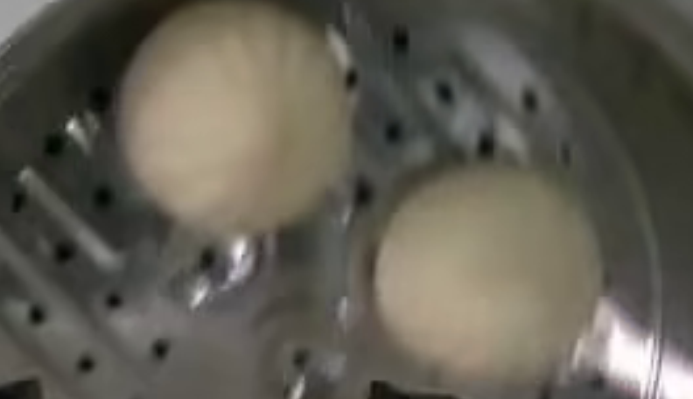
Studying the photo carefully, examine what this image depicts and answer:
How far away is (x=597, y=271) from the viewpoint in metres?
0.308

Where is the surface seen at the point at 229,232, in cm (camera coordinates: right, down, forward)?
(-3.8, 1.0, 27.5)

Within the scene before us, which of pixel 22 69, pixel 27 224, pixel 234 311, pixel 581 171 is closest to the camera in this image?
pixel 22 69

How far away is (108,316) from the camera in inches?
11.63

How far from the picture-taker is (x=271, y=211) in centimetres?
27.0

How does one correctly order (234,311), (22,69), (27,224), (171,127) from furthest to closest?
(234,311)
(27,224)
(171,127)
(22,69)

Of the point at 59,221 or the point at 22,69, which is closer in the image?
the point at 22,69

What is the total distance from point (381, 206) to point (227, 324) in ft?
0.228

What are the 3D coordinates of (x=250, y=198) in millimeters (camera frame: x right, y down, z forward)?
(-29, 0, 263)

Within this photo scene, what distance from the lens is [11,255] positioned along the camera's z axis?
28.2 centimetres

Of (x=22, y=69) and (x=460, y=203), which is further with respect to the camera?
(x=460, y=203)

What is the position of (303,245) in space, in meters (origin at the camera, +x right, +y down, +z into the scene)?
(-0.016, 0.016, 0.312)

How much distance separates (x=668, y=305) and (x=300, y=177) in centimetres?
16.4

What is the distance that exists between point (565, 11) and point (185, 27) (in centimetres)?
11.7

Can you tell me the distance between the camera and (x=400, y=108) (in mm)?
318

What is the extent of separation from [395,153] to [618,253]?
0.096 m

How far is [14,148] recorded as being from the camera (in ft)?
0.900

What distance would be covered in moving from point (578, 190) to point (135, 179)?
164mm

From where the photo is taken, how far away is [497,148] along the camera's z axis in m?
0.331

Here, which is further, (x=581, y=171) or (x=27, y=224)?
(x=581, y=171)

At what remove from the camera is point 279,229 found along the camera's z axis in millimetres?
309

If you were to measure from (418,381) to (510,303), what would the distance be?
2.22 inches

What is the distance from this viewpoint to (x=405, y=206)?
1.029 ft
